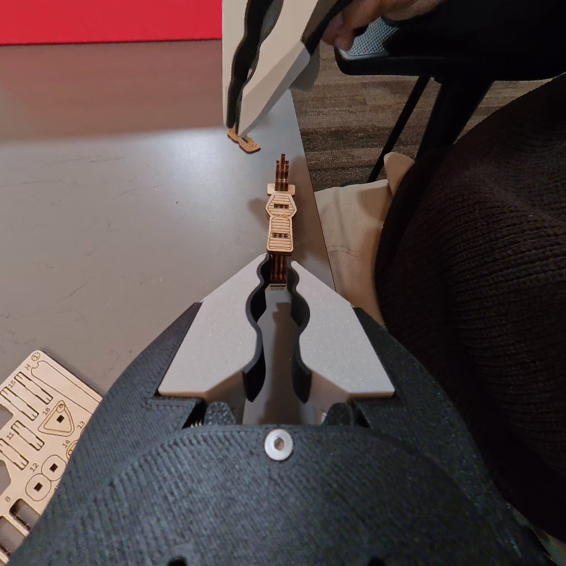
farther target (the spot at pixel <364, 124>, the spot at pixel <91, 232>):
the spot at pixel <364, 124>
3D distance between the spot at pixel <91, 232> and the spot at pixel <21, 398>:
11.3 centimetres
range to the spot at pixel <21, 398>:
13.8 centimetres
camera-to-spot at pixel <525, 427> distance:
14.7 centimetres
